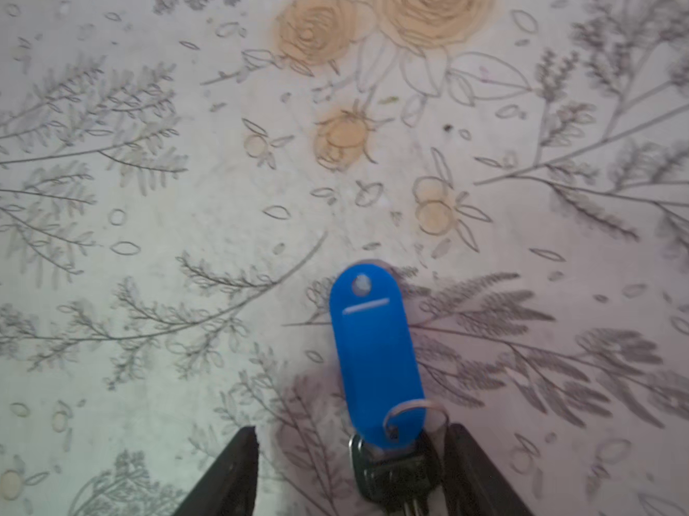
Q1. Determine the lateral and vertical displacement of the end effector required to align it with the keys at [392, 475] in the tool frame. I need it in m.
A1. 0.012 meters to the right, 0.009 meters down

